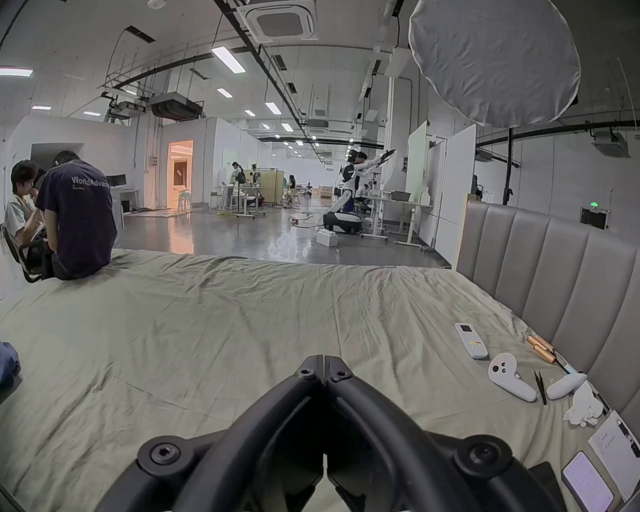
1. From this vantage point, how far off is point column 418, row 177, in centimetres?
357.2 cm from the camera.
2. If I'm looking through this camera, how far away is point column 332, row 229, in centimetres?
About 419.8 cm from the camera.
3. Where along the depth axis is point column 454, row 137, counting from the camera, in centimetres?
I'd estimate 252.6 cm.
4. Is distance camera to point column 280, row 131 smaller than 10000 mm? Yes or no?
Yes.
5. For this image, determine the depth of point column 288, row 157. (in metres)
6.956 m, roughly.
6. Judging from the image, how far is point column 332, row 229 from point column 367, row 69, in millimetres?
roughly 4799 mm
